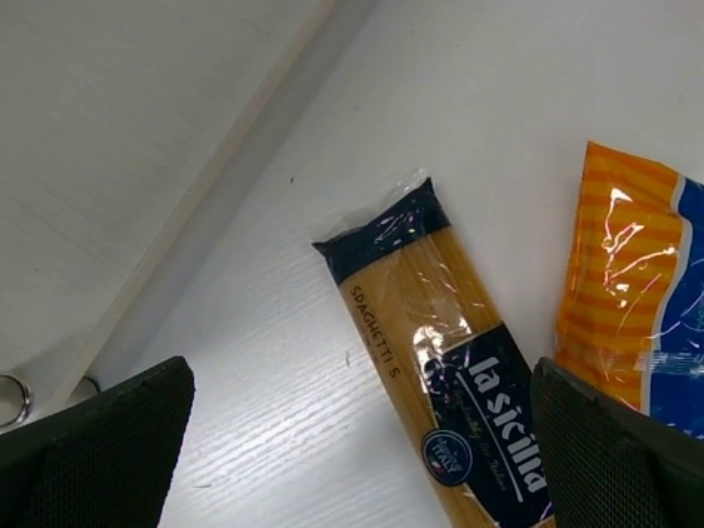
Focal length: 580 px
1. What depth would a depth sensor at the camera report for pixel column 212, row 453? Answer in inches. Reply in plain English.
Roughly 13.9 inches.
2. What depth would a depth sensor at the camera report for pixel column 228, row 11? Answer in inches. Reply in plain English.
13.2 inches or so.
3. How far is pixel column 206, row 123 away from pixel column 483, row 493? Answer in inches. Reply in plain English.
They're about 9.8 inches apart.
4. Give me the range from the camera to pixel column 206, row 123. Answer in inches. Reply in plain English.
Depth: 12.7 inches.
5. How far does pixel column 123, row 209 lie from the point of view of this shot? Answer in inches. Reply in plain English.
Close to 12.5 inches.
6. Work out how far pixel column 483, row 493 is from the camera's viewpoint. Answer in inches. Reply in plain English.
Approximately 11.9 inches.
